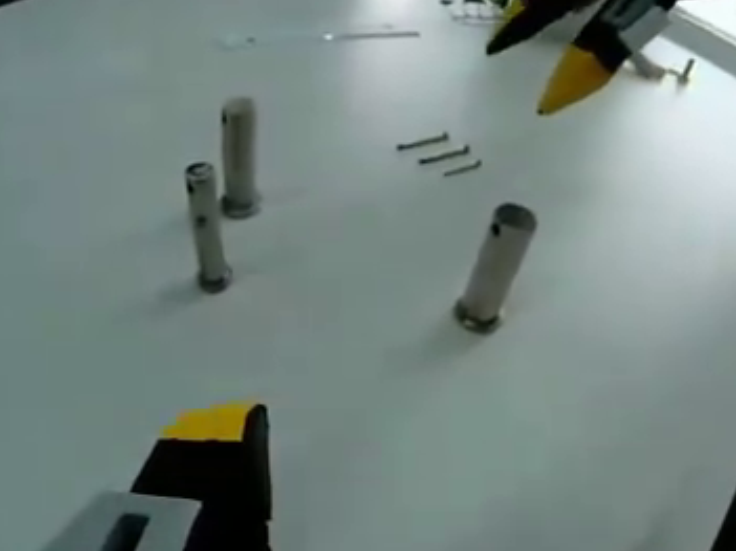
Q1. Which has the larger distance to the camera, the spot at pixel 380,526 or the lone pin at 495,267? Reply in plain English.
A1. Of the spot at pixel 380,526 and the lone pin at 495,267, the more distant from the viewpoint is the lone pin at 495,267.

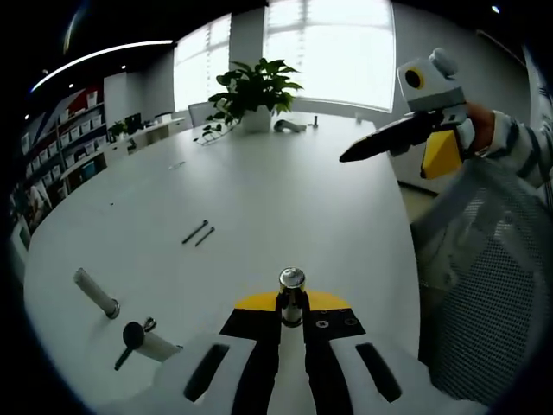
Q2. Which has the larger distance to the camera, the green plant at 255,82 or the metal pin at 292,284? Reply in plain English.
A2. Of the green plant at 255,82 and the metal pin at 292,284, the more distant from the viewpoint is the green plant.

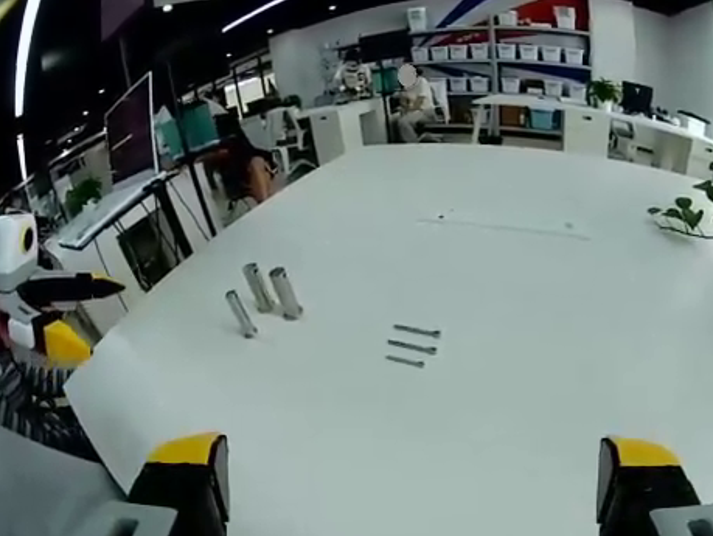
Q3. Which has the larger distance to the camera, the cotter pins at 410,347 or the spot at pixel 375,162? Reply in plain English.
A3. Of the cotter pins at 410,347 and the spot at pixel 375,162, the more distant from the viewpoint is the spot at pixel 375,162.

